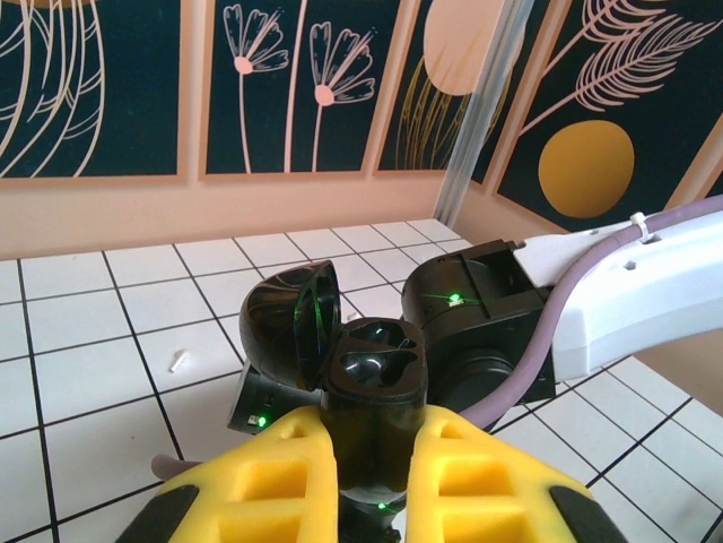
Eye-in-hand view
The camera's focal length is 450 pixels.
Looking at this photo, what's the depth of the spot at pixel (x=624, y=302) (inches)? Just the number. 8
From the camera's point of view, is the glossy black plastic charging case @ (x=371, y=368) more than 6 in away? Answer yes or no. No.
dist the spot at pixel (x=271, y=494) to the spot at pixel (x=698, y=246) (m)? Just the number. 0.22
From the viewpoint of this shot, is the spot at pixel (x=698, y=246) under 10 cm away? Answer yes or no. No.
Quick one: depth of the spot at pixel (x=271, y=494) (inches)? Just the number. 3
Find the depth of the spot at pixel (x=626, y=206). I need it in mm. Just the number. 776
